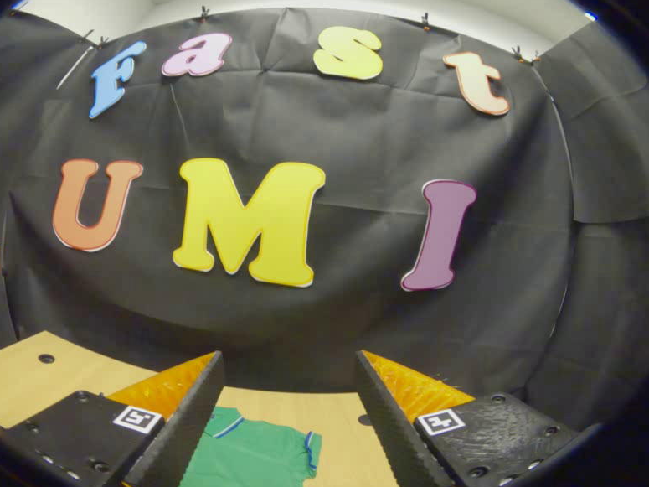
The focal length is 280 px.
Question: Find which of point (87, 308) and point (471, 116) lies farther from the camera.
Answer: point (471, 116)

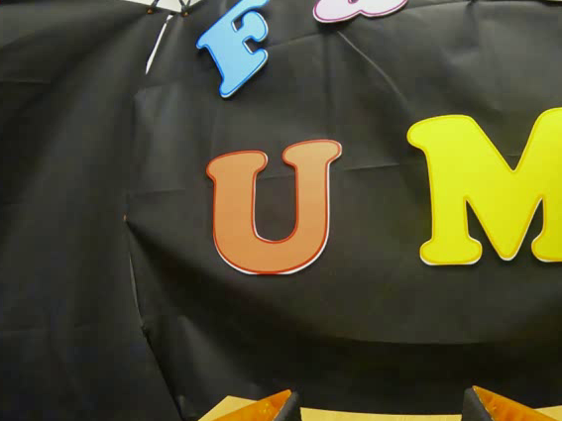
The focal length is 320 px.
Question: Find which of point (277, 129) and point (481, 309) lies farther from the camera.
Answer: point (277, 129)

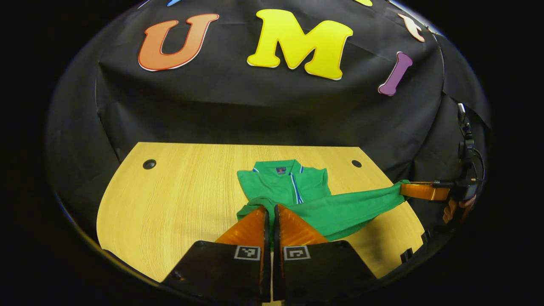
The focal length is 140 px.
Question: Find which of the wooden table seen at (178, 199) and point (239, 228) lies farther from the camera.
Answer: the wooden table seen at (178, 199)

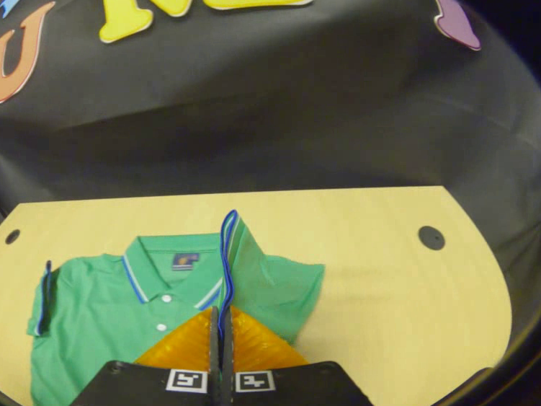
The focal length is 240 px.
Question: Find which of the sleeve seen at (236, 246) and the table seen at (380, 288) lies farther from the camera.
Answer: the table

